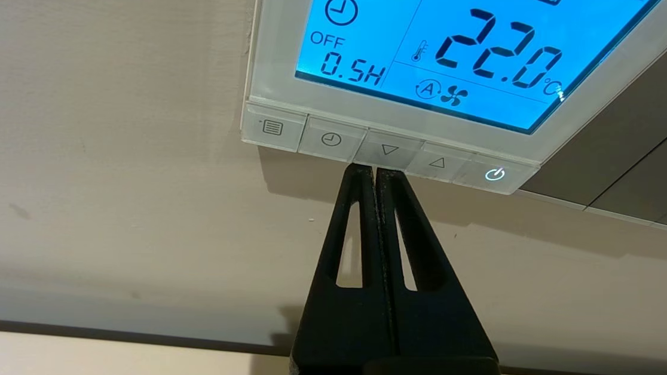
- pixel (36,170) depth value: 15cm
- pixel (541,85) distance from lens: 9cm
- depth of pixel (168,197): 16cm
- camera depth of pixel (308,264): 20cm
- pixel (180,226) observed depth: 18cm
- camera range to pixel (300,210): 17cm
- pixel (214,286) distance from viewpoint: 23cm
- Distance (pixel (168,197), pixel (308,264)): 8cm
